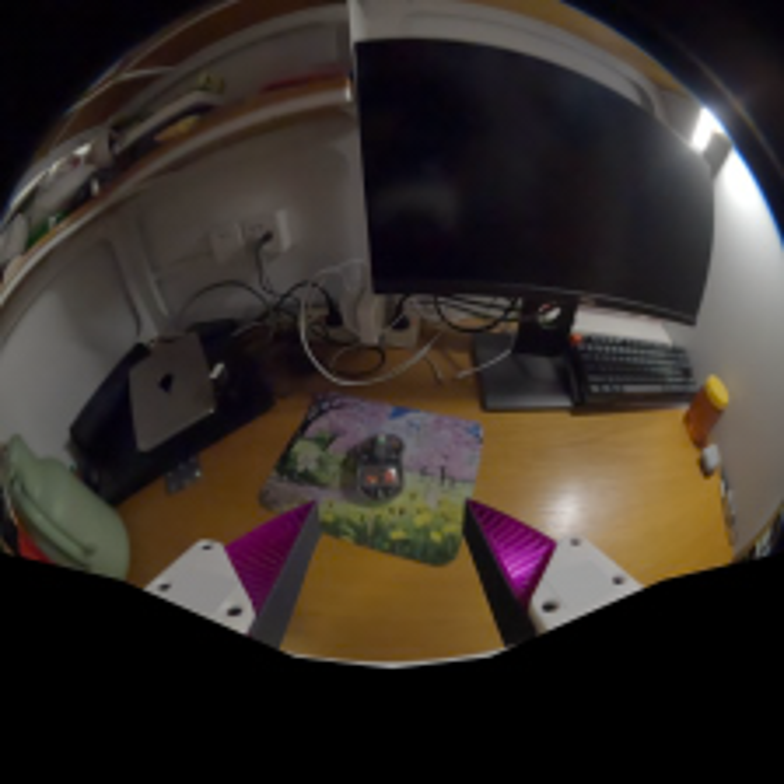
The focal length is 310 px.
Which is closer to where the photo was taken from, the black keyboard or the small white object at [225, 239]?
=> The black keyboard.
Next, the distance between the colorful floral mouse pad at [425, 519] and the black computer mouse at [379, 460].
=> 0.091 metres.
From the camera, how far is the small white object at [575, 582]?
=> 0.069 metres.
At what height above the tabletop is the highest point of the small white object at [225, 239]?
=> 0.247 metres.
